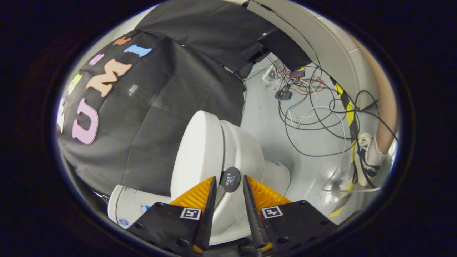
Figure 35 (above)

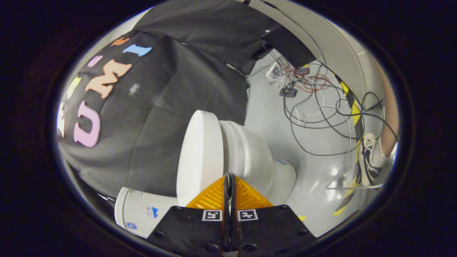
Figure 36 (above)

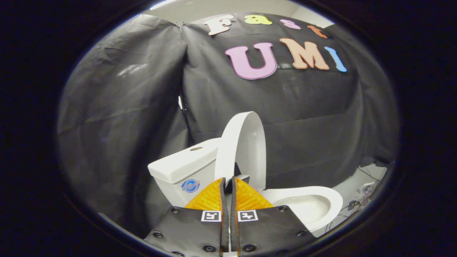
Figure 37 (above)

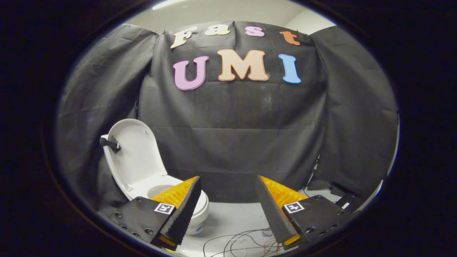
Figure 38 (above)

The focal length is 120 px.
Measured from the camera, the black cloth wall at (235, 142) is 80.5 cm away.
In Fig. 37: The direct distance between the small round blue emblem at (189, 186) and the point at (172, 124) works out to 43.7 cm.
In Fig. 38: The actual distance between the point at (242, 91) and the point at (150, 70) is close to 91.1 cm.
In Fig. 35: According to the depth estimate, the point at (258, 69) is 94.3 cm from the camera.
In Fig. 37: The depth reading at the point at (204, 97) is 68.7 cm.
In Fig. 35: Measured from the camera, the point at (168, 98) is 69.7 cm away.
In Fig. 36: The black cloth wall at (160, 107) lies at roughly 64.5 cm from the camera.
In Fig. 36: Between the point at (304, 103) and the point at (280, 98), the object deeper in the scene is the point at (280, 98).
